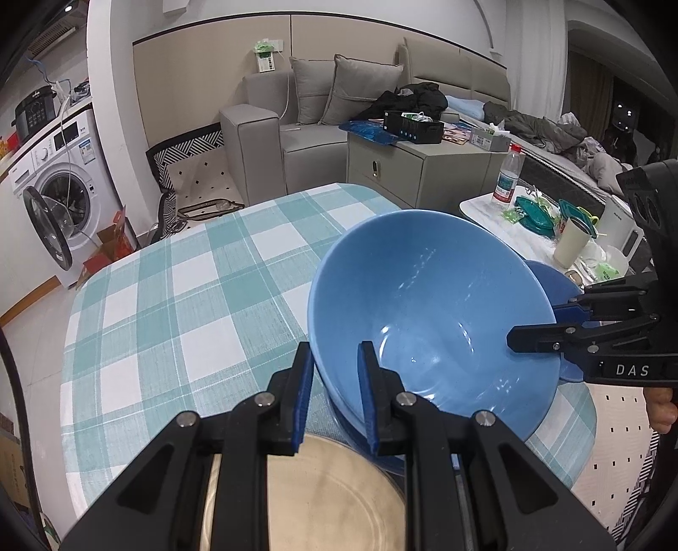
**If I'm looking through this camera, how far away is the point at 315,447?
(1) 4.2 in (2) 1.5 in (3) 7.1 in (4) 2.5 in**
(3)

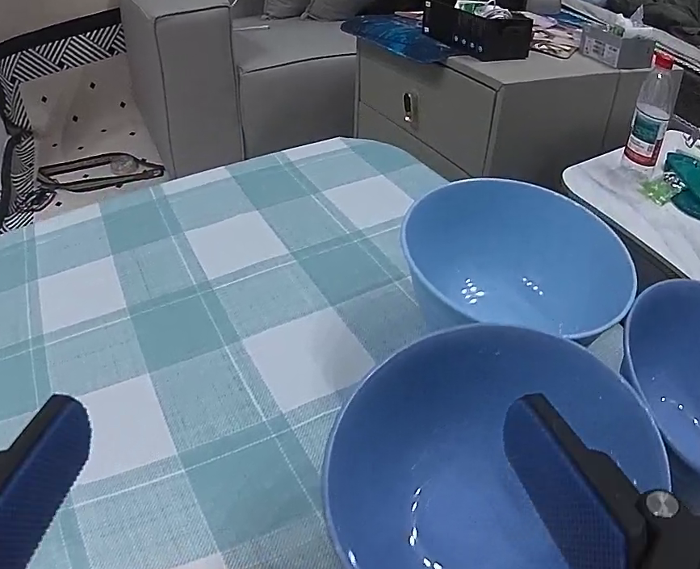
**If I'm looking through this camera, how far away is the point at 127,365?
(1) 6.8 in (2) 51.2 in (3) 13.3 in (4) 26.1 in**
(3)

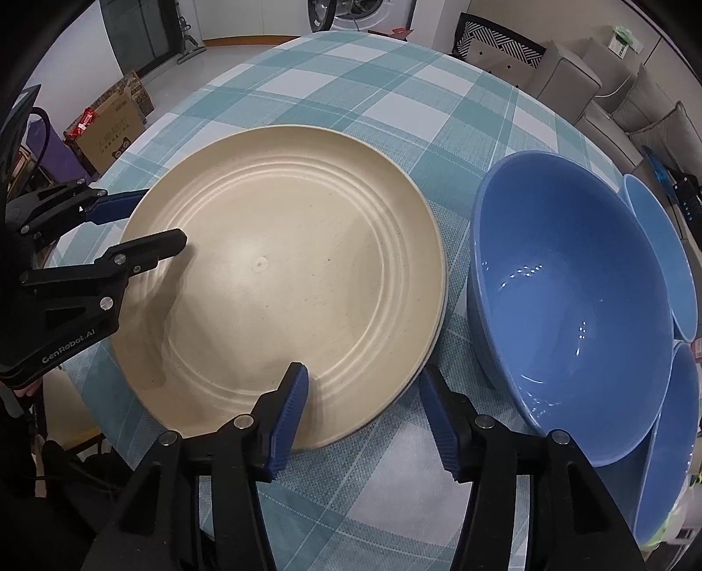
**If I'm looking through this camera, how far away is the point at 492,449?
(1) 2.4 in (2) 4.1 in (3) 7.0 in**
(1)

